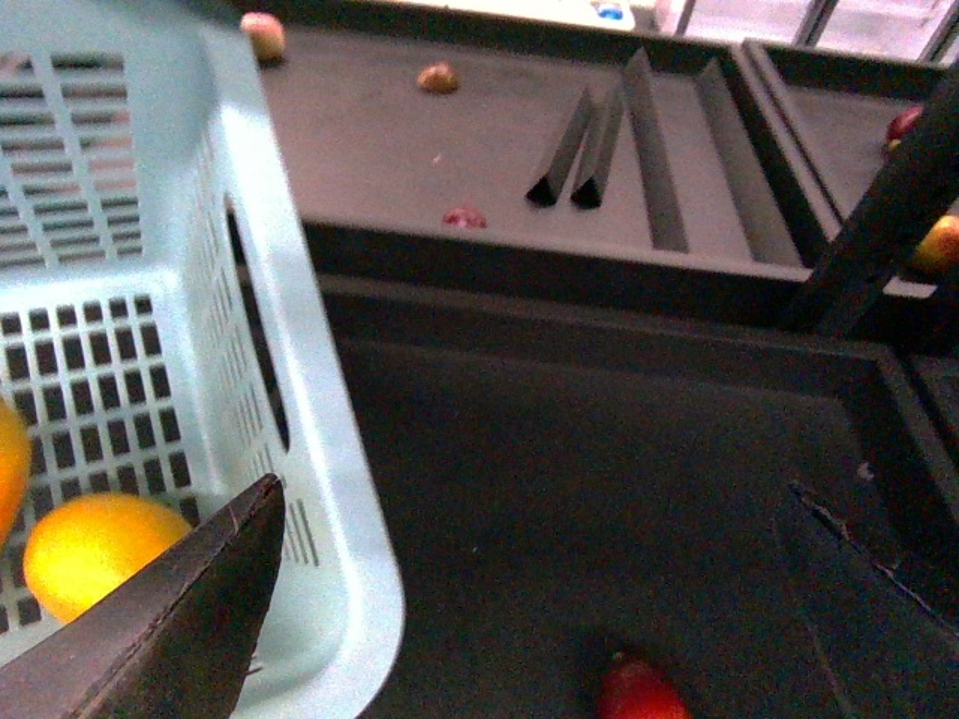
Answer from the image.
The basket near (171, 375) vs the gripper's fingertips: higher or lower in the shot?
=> Higher
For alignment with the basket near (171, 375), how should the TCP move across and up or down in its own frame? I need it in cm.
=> Left by 19.6 cm; down by 11.5 cm
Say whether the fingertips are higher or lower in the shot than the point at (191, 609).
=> Higher
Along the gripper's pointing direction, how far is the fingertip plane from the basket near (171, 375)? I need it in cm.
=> Approximately 23.3 cm
